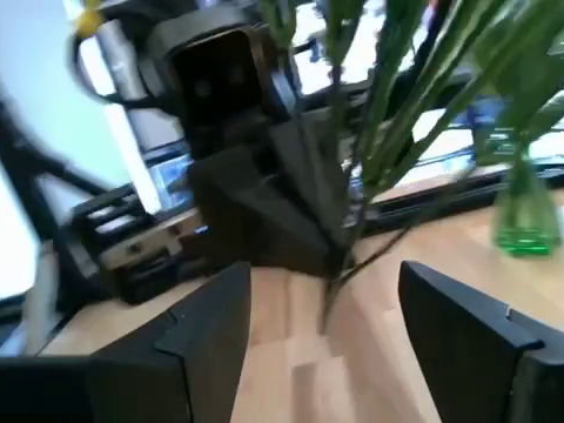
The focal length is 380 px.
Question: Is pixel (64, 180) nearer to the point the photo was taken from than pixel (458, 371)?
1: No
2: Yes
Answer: 1

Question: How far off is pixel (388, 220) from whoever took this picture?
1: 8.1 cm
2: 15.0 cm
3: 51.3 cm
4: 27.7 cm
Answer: 3

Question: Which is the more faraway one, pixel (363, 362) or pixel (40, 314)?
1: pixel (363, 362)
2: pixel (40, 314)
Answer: 2

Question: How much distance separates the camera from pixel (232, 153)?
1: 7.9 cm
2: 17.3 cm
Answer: 2

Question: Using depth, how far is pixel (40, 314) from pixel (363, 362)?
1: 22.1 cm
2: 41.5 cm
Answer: 2

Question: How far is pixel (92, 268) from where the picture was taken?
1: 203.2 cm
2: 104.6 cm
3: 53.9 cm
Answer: 3

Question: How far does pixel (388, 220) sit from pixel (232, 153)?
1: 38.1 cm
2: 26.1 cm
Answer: 1

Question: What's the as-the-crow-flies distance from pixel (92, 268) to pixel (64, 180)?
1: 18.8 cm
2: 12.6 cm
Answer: 2

